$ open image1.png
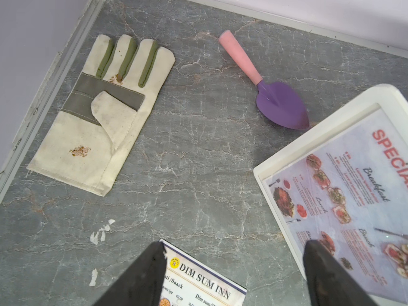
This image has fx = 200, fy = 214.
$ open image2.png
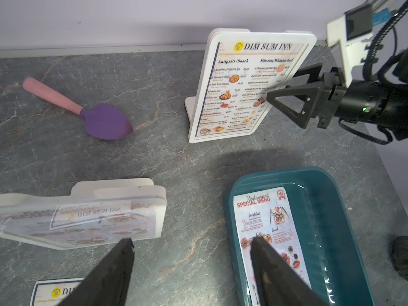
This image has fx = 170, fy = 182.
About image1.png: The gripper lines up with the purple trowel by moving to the right.
